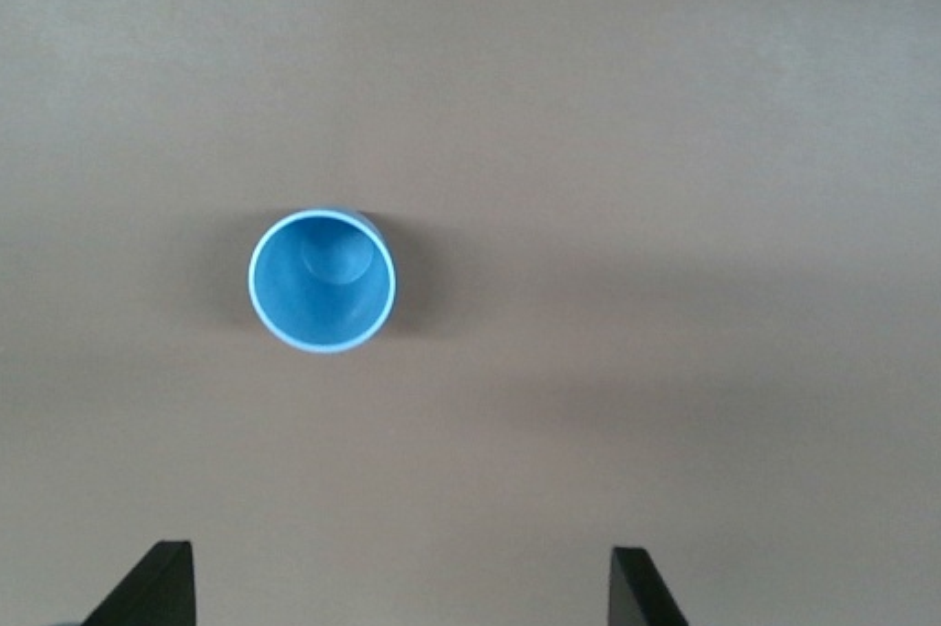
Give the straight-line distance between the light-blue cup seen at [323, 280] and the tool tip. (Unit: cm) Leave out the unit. 33.8
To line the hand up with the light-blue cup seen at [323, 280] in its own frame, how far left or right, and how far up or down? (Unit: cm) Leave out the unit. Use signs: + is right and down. (-7.6, -3.7)
